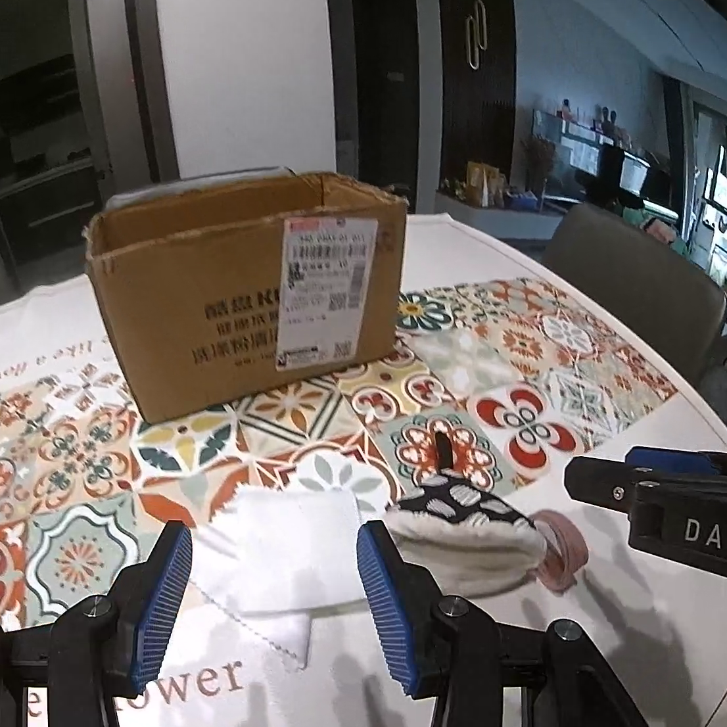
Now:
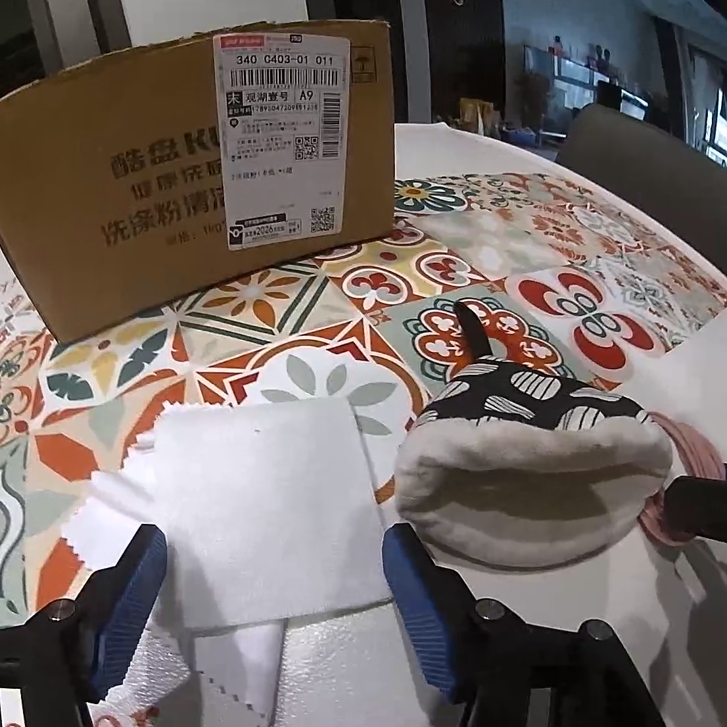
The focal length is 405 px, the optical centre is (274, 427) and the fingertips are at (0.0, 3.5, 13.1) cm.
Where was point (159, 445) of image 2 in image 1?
[239, 512]
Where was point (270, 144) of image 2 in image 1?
[313, 300]
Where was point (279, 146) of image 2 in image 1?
[319, 301]
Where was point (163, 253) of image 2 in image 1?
[231, 370]
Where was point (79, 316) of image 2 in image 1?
[166, 408]
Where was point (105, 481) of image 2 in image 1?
[206, 532]
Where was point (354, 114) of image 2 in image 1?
[374, 275]
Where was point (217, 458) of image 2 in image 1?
[278, 523]
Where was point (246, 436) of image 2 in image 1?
[294, 510]
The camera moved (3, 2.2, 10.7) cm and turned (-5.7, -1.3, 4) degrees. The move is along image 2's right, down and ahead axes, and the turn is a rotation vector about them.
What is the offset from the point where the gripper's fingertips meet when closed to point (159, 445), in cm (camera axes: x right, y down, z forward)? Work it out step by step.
In image 1: (239, 512)
Lens distortion: small
With the camera's turn undone = (239, 512) rotated by (5.7, 1.3, -4) degrees = (253, 472)
Shift in x = 253 - 159 = 94 px
Pixels from centre = 253 - 274 = -21 px
Depth = (focal length × move right - pixels from centre × move ahead) / shift = (405 × 3 - (-21) × 10.7) / 94 = (1215 - (-224.7)) / 94 = 1439.7 / 94 = 15.3 cm
Right of the camera ≈ -4.5 cm
Down from the camera ≈ 0.7 cm
Offset = (right, down, depth) - fingertips = (-4.5, 0.7, 15.3) - (0.0, 3.5, 13.1) = (-4.5, -2.8, 2.2) cm
Is that point where the fingertips would close? no
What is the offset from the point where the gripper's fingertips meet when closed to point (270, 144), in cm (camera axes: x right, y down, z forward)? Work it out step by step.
In image 1: (313, 300)
Lens distortion: too large to triangulate
Depth ≈ 17.3 cm
Right of the camera ≈ -0.2 cm
Down from the camera ≈ -14.7 cm
Offset = (right, down, depth) - fingertips = (-0.2, -14.7, 17.3) - (0.0, 3.5, 13.1) = (-0.2, -18.2, 4.2) cm
Is that point where the fingertips would close? no
